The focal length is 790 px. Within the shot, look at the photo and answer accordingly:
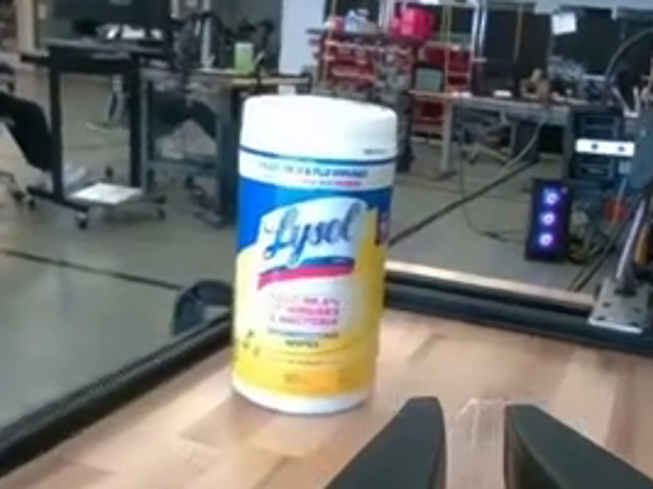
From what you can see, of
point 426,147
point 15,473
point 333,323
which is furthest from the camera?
point 426,147

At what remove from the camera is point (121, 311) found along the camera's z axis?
2684 millimetres

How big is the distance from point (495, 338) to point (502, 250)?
8.802 feet

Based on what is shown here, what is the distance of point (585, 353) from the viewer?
1.775ft

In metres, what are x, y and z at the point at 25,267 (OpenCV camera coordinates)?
(-1.095, 0.092, 3.026)

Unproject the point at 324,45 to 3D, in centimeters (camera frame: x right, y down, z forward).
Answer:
(0.0, -110.4, 451.9)

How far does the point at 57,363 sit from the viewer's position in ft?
7.659

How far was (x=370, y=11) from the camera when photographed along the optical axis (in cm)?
460.3

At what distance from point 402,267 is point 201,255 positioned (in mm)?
2598

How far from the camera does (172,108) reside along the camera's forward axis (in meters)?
3.934

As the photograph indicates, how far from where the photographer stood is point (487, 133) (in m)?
4.424

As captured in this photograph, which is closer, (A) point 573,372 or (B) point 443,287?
(A) point 573,372

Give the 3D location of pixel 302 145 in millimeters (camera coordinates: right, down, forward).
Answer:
(-12, -54, 450)

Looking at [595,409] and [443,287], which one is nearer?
[595,409]

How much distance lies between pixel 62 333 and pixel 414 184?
212.7 centimetres

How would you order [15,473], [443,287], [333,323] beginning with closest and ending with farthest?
1. [15,473]
2. [333,323]
3. [443,287]

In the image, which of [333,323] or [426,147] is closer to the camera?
[333,323]

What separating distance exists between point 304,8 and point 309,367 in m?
4.490

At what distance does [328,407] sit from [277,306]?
6.6 cm

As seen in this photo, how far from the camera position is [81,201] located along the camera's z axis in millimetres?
3707

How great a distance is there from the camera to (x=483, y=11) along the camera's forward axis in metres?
4.393

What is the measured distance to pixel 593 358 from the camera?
0.537m

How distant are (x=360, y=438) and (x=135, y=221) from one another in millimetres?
3303
